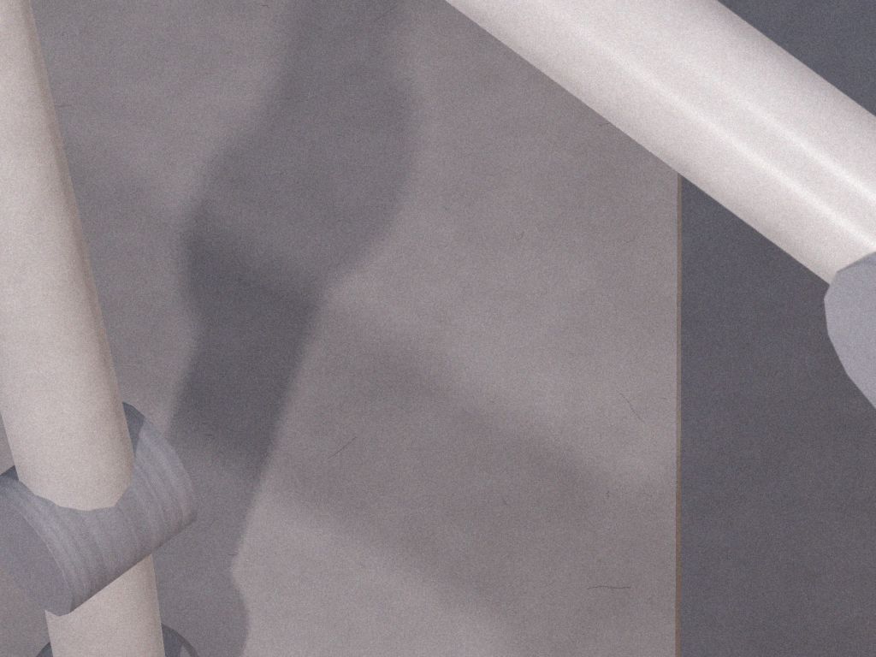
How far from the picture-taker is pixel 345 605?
4.127 ft

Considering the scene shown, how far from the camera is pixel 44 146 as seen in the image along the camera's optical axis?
97.3cm

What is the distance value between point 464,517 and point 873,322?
519 mm

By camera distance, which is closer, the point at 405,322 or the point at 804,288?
the point at 405,322

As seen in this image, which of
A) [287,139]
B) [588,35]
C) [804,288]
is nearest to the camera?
[588,35]

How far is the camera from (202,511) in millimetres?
1289

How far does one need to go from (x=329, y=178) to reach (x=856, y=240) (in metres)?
0.654

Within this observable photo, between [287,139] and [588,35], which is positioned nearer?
[588,35]

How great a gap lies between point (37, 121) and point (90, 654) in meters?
0.253

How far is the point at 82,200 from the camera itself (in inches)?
55.26

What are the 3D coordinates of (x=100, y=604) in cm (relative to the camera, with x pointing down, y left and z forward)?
(9.9, 12.1, 111.7)

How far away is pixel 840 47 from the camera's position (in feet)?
8.019

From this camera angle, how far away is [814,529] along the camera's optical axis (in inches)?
84.22

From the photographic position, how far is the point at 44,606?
110.6 cm

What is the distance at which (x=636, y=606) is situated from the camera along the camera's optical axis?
1256mm

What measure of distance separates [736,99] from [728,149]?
1.3cm

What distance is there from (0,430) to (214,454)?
92 mm

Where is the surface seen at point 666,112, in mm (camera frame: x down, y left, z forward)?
(-54, -57, 782)

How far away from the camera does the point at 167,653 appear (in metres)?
1.201

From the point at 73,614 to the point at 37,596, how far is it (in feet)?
0.070

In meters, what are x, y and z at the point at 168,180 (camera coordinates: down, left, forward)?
(-0.067, 0.122, 1.412)

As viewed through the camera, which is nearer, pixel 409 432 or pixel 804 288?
pixel 409 432

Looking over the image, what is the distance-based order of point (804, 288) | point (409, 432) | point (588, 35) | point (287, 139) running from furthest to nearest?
point (804, 288) → point (287, 139) → point (409, 432) → point (588, 35)
